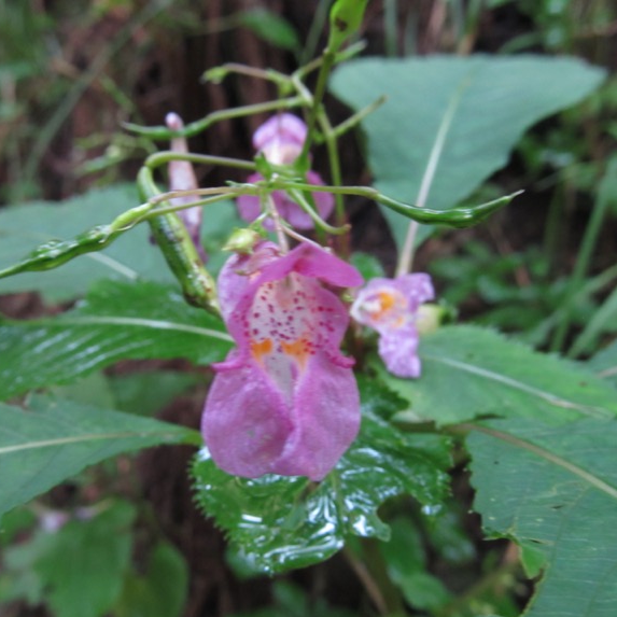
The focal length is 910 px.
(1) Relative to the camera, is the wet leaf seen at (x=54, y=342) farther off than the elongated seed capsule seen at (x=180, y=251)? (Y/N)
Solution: Y
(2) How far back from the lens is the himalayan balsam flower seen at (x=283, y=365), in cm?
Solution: The range from the camera to the himalayan balsam flower seen at (x=283, y=365) is 11 centimeters.
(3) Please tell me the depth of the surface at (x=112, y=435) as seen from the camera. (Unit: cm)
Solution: Measured from the camera, the surface at (x=112, y=435) is 14 centimeters away.
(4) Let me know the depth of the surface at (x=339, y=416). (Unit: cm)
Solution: From the lens, the surface at (x=339, y=416) is about 11 centimeters away.
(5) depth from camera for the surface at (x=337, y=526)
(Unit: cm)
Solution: The surface at (x=337, y=526) has a depth from the camera of 12 centimeters.
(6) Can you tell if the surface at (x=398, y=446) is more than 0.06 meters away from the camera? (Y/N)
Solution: Y
